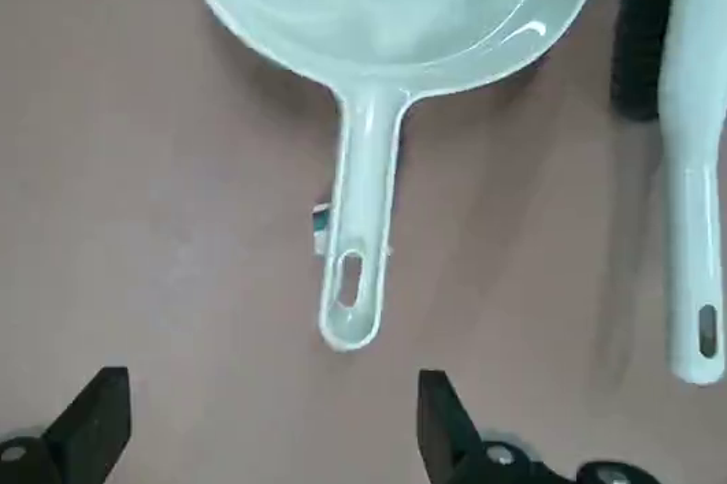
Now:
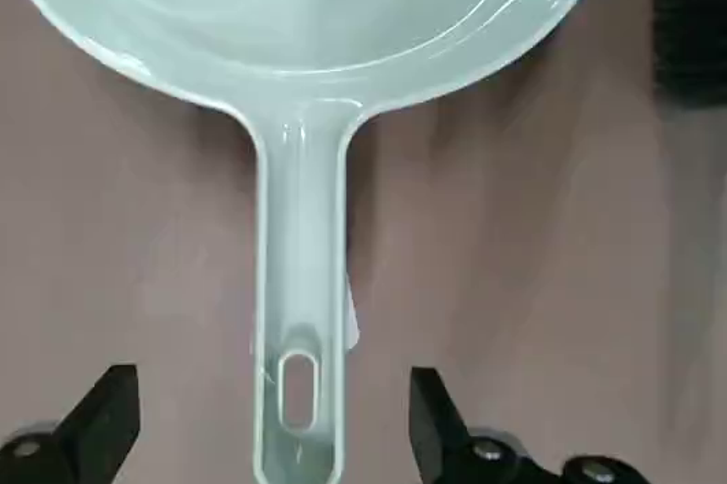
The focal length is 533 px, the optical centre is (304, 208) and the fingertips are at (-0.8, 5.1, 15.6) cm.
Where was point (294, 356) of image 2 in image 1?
[351, 253]
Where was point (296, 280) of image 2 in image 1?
[357, 205]
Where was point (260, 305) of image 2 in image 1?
[334, 219]
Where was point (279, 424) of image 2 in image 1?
[334, 299]
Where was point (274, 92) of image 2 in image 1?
[353, 76]
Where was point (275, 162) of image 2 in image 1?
[352, 125]
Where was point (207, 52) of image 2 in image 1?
[305, 45]
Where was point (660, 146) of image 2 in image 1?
[610, 149]
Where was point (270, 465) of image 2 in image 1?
[330, 322]
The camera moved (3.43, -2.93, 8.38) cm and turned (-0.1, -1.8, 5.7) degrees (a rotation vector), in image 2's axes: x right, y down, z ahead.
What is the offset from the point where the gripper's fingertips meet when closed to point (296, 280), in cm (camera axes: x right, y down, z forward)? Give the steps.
In image 1: (357, 205)
Lens distortion: small
With the camera's turn undone = (357, 205) rotated by (0.1, 1.8, -5.7) degrees = (373, 198)
Parallax in y = 198 - 280 = -82 px
Pixels from centre = 198 - 208 = -10 px
Depth = (focal length * move down - pixels from centre * move ahead) / parallax = (533 * (-2.93) - (-10) * 8.38) / (-82) = (-1561.69 - (-83.8)) / (-82) = -1477.89 / (-82) = 18.0 cm
Right of the camera = (x - centre x) * depth / focal length = (296 - 304) * 18.0 / 533 = -0.3 cm
Down from the camera = (y - centre y) * depth / focal length = (280 - 208) * 18.0 / 533 = 2.4 cm
From the fingertips = (right, down, depth) - fingertips = (-0.3, 2.4, 18.0) - (-0.8, 5.1, 15.6) = (0.5, -2.7, 2.4) cm
If I closed now, would that point be between the fingertips? no
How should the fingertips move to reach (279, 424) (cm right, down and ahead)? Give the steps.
In image 1: (334, 299)
Lens distortion: small
With the camera's turn undone = (334, 299) rotated by (0.1, 1.8, -5.7) degrees = (360, 294)
Parallax in y = 294 - 424 = -130 px
Pixels from centre = 294 - 208 = 86 px
Depth = (focal length * move down - pixels from centre * move ahead) / parallax = (533 * (-2.93) - 86 * 8.38) / (-130) = (-1561.69 - 720.68) / (-130) = -2282.37 / (-130) = 17.6 cm
Right of the camera = (x - centre x) * depth / focal length = (279 - 304) * 17.6 / 533 = -0.8 cm
Down from the camera = (y - centre y) * depth / focal length = (424 - 208) * 17.6 / 533 = 7.1 cm
From the fingertips = (right, down, depth) - fingertips = (-0.8, 7.1, 17.6) - (-0.8, 5.1, 15.6) = (0.0, 2.0, 2.0) cm
If I closed now, would that point be between the fingertips? no
